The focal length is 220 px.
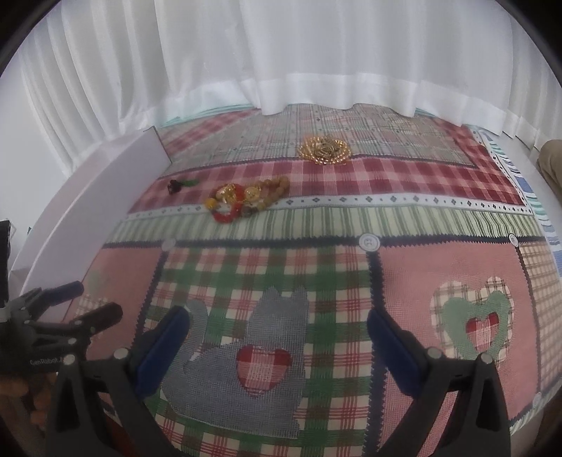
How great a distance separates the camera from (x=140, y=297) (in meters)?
0.215

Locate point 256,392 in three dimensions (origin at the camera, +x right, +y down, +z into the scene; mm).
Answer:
(-17, 120, 144)

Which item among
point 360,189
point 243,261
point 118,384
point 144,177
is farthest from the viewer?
point 144,177

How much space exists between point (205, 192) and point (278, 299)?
202 mm

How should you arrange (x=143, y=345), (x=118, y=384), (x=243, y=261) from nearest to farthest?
(x=118, y=384), (x=143, y=345), (x=243, y=261)

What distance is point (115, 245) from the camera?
0.919 ft

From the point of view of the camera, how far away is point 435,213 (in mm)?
211

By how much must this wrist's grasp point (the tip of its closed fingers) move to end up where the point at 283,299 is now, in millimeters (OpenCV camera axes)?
(5, 14, 61)

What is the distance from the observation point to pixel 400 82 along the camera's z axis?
31.8 centimetres

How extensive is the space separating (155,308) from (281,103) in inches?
18.83

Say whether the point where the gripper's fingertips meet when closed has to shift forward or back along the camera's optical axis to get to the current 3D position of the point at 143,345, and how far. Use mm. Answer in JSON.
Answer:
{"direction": "back", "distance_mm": 62}

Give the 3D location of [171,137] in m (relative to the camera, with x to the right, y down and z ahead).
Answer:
(-0.295, -0.293, 0.499)

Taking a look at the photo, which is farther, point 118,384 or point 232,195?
point 232,195

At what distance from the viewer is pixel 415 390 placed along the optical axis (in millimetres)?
52

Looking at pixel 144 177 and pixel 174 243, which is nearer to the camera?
pixel 174 243

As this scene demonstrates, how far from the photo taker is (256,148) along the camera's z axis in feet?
1.162

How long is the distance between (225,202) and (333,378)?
0.793 ft

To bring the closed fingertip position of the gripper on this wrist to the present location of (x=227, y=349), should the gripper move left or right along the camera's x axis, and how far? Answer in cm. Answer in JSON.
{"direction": "left", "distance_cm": 4.5}

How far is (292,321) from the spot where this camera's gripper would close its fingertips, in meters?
0.058

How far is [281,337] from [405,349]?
12.0 cm

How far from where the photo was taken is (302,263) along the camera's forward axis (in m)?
0.209

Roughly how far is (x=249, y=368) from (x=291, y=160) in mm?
282

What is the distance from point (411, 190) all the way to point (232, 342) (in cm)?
27.5

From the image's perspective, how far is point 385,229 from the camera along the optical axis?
0.213 metres

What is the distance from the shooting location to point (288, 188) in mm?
276

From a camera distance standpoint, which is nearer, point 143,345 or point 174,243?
point 143,345

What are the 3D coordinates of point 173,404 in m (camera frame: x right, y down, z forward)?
(-0.094, 0.146, 0.137)
